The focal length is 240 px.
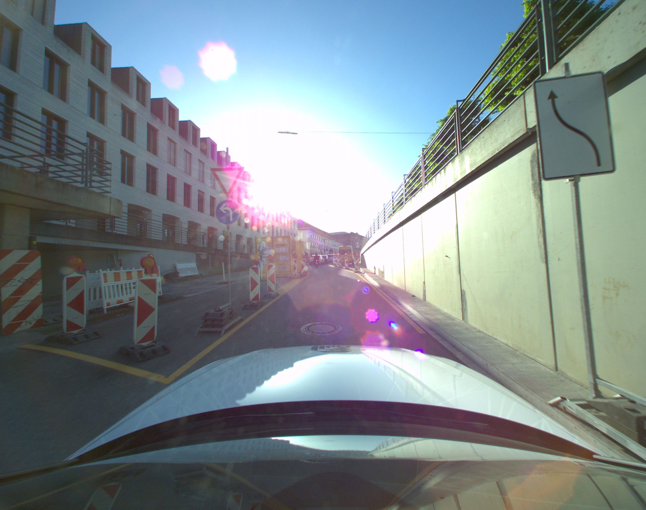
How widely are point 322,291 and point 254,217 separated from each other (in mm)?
37336

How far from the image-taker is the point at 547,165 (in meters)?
2.18

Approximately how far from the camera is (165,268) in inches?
618

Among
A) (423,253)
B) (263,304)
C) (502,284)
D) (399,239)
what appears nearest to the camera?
(502,284)

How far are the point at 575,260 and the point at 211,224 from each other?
33.6 meters

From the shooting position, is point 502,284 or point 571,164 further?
point 502,284

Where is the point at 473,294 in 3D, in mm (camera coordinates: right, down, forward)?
(2660, 746, 4405)

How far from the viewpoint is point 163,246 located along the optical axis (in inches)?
604

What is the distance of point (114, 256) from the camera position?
40.3ft

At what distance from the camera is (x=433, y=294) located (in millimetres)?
6255

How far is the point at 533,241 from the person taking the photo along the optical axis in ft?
9.38

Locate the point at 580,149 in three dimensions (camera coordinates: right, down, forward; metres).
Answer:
(2.30, -0.93, 2.20)

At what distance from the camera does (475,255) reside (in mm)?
4301

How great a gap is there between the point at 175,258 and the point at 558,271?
19.1m

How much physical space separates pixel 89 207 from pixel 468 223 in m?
8.54

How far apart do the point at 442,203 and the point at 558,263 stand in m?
3.14

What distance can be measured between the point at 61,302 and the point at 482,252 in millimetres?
8590

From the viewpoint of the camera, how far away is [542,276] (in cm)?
287

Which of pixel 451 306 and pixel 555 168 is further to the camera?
pixel 451 306

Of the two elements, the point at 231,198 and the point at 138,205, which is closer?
the point at 231,198

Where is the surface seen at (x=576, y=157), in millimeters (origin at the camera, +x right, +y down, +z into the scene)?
(2239, -851, 2171)

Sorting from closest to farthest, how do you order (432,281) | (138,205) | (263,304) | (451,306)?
(451,306), (432,281), (263,304), (138,205)

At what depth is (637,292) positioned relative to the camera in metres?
2.01
